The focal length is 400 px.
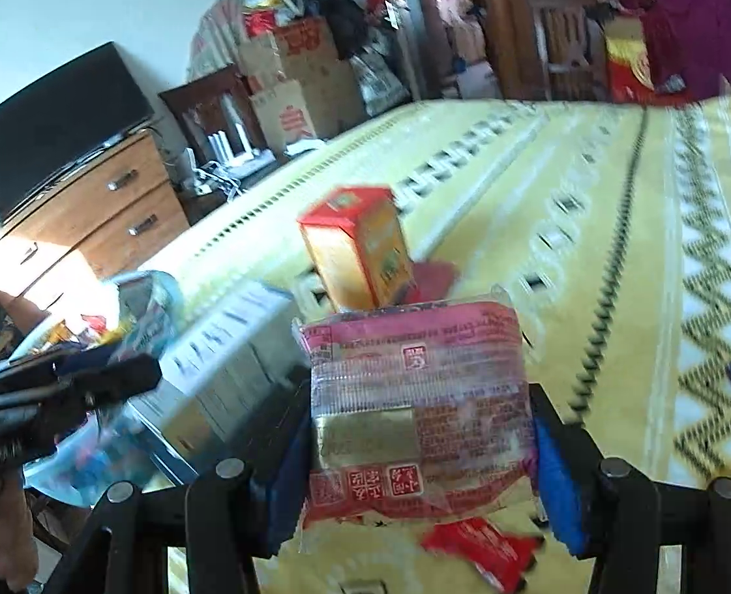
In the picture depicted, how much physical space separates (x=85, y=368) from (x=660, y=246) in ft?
1.941

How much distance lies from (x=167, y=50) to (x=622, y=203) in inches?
75.72

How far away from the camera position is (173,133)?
5.130 feet

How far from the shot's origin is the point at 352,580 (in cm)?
24.4

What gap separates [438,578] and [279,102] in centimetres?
183.1

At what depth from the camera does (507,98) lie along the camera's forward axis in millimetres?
1841

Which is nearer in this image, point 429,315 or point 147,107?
point 429,315

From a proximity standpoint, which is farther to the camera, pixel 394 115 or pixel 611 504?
pixel 394 115

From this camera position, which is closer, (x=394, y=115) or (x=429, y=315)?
(x=429, y=315)

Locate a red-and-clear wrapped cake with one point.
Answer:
[418, 401]

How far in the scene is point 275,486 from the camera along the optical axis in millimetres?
74

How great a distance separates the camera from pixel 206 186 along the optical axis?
4.828 ft

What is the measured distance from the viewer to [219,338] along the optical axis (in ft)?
1.003

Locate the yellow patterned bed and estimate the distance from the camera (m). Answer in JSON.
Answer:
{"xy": [718, 259], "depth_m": 0.361}

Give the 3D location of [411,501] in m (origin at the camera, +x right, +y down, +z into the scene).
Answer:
(0.010, 0.051, 0.090)

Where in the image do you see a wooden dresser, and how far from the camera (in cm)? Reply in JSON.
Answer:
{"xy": [99, 218], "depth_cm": 112.6}

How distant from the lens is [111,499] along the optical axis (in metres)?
0.066

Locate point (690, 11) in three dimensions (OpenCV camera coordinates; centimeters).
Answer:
(106.7, -99.9, 75.1)

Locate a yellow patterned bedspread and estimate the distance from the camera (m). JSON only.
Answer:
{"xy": [718, 218], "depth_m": 0.411}

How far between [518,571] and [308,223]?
0.358m

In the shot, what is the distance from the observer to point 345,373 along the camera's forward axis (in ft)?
0.345
